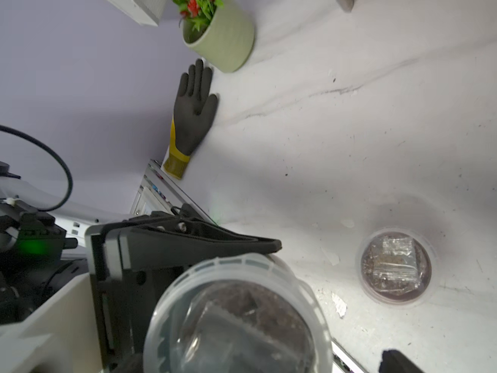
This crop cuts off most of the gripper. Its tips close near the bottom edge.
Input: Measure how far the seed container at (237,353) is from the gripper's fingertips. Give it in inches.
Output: I estimate 0.4 in.
